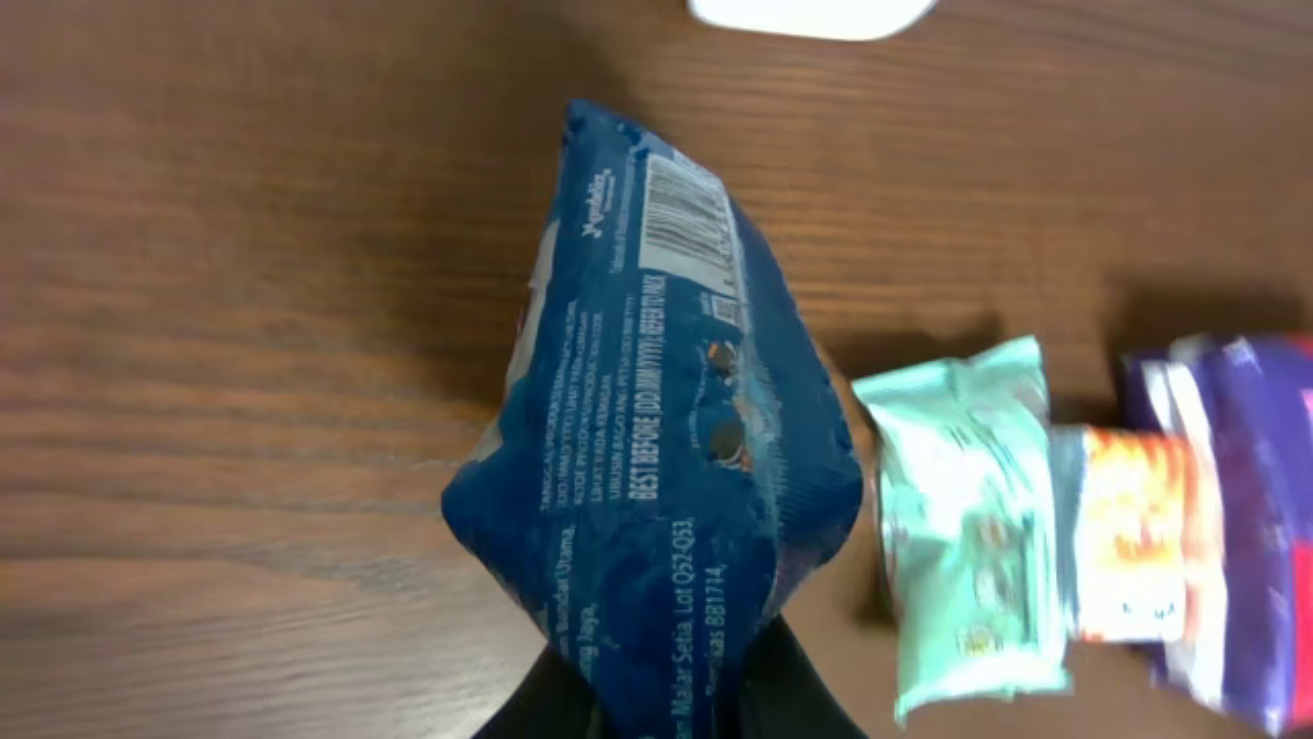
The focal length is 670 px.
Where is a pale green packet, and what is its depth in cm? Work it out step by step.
Pixel: (959, 411)
Opposite edges: (947, 360), (988, 694)
Apparent size = sqrt((988 - 947)**2 + (694 - 360)**2) = 337 px
Real size ~ 10.6 cm
Distance from the camera = focal length * real size / apparent size = 670 * 10.6 / 337 = 21.1 cm
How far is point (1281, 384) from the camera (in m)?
0.228
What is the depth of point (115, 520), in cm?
17.4
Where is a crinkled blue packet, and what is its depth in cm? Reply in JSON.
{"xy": [653, 495], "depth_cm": 7.5}
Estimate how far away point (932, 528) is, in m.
0.225
